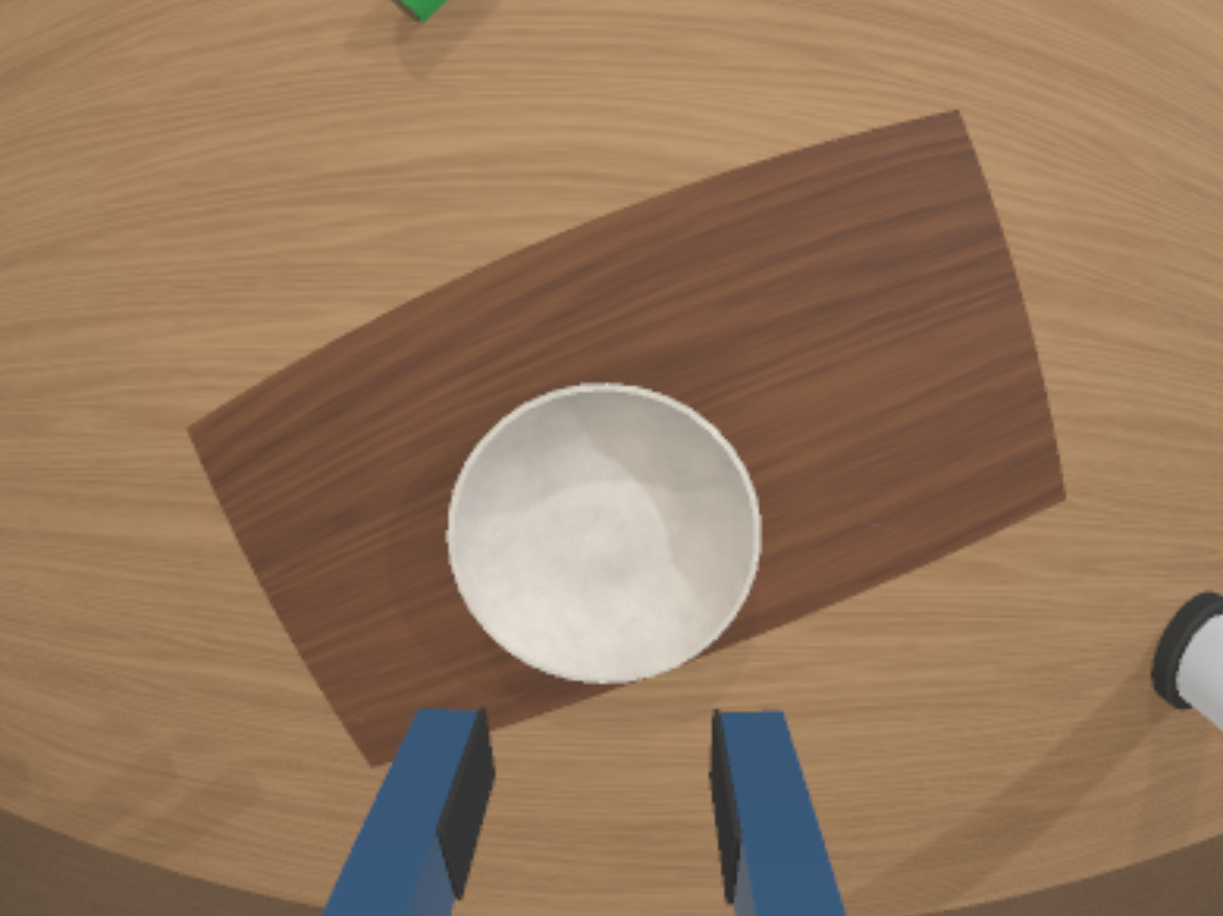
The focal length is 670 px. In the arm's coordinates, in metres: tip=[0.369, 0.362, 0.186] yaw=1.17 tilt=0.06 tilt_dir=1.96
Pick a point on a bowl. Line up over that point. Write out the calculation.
Bowl: pixel (603, 534)
Spot straight below the gripper: (606, 515)
Error right in the image ≈ -0.001 m
Error up in the image ≈ -0.009 m
Image right, in the arm's axes = (cos(yaw), sin(yaw)) = (cos(1.17), sin(1.17)) = (0.390, 0.921)
Image up, in the arm's axes = (-sin(yaw), cos(yaw)) = (-0.921, 0.390)
Move = error right × image right + error up × image up = -0.001 × (0.390, 0.921) + (-0.009) × (-0.921, 0.390) = (0.008, -0.004) m
Target = tip + move = (0.369, 0.362) + (0.008, -0.004) = (0.377, 0.358) m
Length of the move = √(0.008² + (-0.004)²) = 0.009 m
Lined up to begin with (within 0.02 m)? 0.009 < 0.02, so yes
